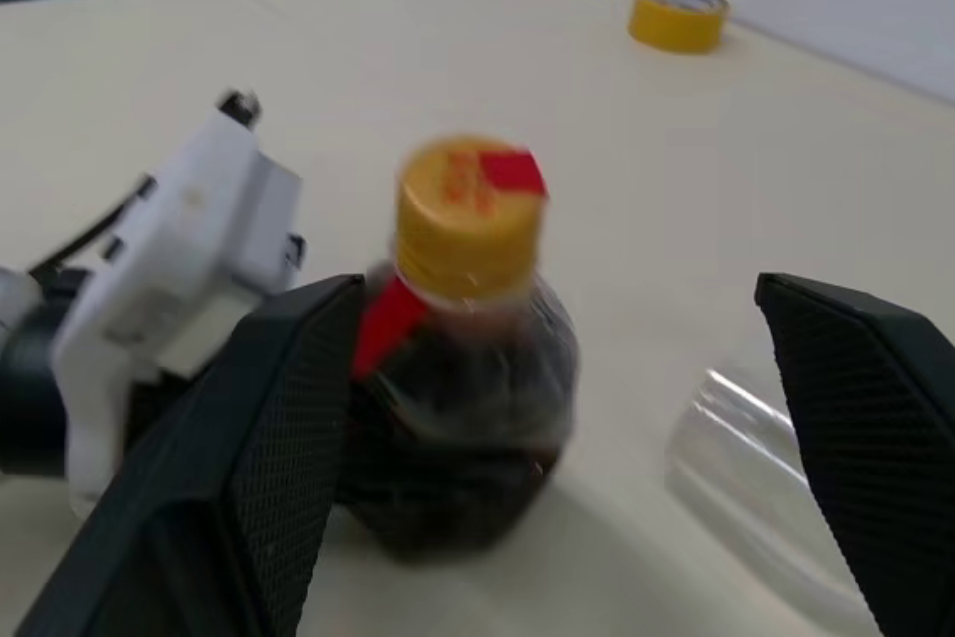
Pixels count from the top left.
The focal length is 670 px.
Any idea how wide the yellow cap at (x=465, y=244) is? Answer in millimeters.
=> 25 millimeters
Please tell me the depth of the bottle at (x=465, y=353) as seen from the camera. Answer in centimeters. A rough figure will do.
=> 13 centimeters
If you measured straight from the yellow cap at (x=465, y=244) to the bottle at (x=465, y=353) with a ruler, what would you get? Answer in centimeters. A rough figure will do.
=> 3 centimeters
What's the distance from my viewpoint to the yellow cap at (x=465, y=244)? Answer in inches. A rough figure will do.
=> 5 inches
